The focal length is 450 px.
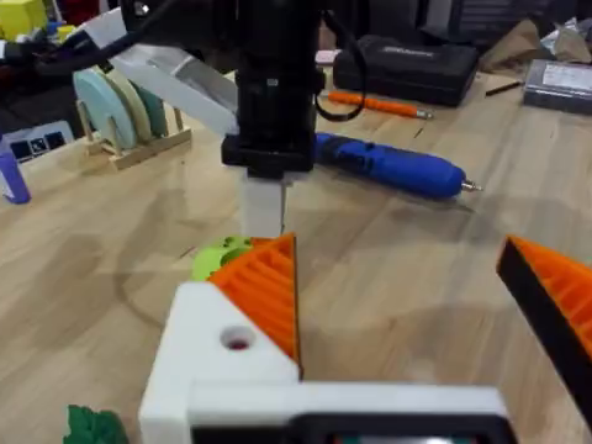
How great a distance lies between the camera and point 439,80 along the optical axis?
2.432 feet

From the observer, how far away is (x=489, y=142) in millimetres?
654

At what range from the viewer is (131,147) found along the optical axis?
0.595 metres

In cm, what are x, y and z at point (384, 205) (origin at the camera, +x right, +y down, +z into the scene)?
(10.2, -1.9, 52.0)

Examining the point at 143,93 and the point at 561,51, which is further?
the point at 561,51

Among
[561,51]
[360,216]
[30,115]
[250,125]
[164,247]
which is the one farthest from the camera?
[30,115]

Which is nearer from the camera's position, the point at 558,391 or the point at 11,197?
the point at 558,391

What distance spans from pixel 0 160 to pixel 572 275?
1.795ft

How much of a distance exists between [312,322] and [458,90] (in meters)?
0.529

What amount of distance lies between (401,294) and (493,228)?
154 millimetres

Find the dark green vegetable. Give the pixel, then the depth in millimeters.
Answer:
(90, 424), 274 millimeters

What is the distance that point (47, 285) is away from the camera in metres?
0.415

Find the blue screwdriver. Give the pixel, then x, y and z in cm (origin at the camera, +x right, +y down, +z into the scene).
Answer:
(390,165), at (11.1, -6.6, 52.8)

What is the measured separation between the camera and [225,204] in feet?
1.715

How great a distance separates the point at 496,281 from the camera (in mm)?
418

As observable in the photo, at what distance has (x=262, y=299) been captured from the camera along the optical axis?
154 mm

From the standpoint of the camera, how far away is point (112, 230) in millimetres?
484

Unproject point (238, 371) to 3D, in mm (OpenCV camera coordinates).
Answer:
(-15, 40, 120)

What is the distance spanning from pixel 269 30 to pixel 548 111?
2.094ft
